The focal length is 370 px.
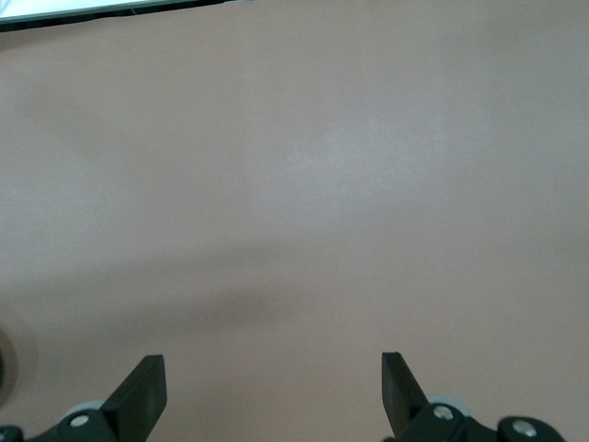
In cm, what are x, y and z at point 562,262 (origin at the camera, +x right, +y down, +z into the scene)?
(46.2, 7.2, 62.1)

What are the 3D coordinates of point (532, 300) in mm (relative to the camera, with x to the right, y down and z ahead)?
(412, 138, 625)

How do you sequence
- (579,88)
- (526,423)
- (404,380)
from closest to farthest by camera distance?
(526,423) < (404,380) < (579,88)

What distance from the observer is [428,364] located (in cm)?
63.4

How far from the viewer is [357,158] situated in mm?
610

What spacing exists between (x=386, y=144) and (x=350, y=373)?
395 millimetres

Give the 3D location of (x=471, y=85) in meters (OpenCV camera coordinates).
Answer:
(0.293, -0.224, 0.601)

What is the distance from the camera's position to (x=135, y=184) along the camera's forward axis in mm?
614

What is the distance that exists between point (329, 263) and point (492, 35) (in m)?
0.462

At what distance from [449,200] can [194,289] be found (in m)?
0.457

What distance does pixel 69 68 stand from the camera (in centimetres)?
60.1

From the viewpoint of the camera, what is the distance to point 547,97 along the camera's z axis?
602mm

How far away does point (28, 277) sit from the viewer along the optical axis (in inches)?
24.58

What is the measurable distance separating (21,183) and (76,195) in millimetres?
93

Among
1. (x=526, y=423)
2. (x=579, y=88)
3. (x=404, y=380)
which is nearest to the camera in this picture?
(x=526, y=423)

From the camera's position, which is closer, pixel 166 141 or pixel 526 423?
pixel 526 423

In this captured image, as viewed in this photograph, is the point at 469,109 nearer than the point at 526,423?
No

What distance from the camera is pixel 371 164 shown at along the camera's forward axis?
610 mm

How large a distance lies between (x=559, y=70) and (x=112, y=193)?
76.9 cm

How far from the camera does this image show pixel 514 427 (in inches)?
3.68

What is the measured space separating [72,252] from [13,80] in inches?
11.63

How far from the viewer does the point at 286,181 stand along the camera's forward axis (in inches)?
24.13
